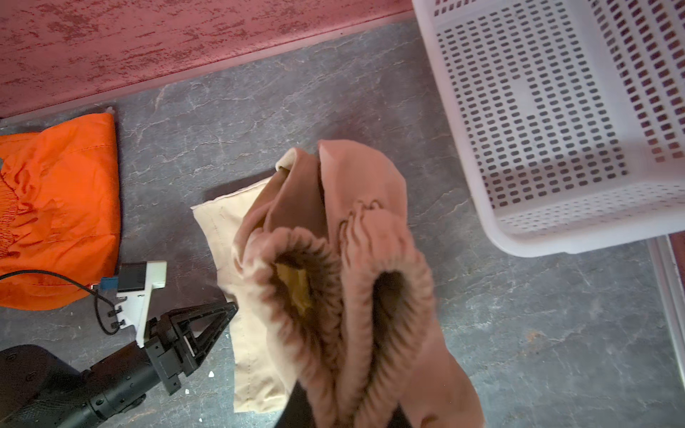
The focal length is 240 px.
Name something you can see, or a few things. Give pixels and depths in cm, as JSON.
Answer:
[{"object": "orange shorts", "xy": [56, 222], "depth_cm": 42.8}, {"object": "white perforated basket", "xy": [556, 111], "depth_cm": 32.1}]

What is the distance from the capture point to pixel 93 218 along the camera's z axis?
0.415 meters

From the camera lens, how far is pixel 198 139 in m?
0.418

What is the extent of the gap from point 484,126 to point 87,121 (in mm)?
641

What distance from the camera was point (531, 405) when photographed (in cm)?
29.4

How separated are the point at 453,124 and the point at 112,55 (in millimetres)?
553

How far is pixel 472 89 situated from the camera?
0.337 meters

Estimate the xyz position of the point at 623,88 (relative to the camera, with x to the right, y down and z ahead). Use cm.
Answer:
(35.1, -13.7, 29.6)

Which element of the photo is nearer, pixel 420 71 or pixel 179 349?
pixel 179 349

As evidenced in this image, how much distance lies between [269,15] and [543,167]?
1.451ft

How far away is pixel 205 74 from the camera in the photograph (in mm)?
430

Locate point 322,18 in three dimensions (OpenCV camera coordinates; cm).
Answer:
(-2.6, -28.7, 38.8)

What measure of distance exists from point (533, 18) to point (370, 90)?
0.777ft

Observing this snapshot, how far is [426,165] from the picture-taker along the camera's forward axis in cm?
34.5

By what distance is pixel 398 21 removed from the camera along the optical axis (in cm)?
37.6

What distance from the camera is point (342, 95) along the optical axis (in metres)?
0.379
